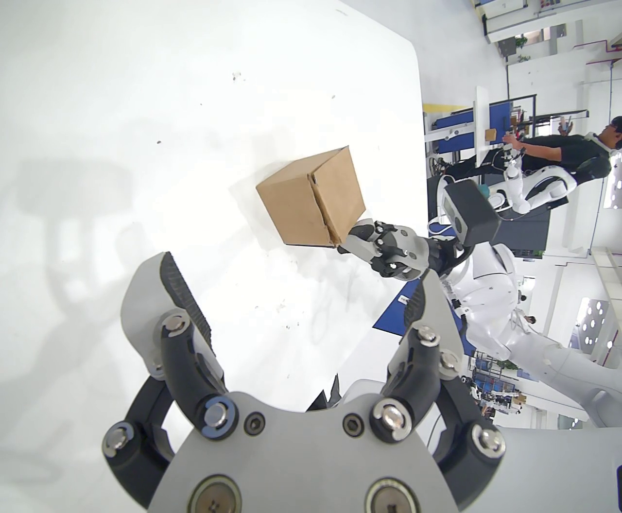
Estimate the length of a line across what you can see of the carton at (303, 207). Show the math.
Actual size ≈ 11.1 cm
Opposite edges: (270, 217), (360, 191)
Size in the image = √((360 − 270)² + (217 − 191)²) = 94 px
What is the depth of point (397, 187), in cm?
54.9
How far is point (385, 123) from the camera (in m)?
0.477
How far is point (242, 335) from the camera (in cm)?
27.1
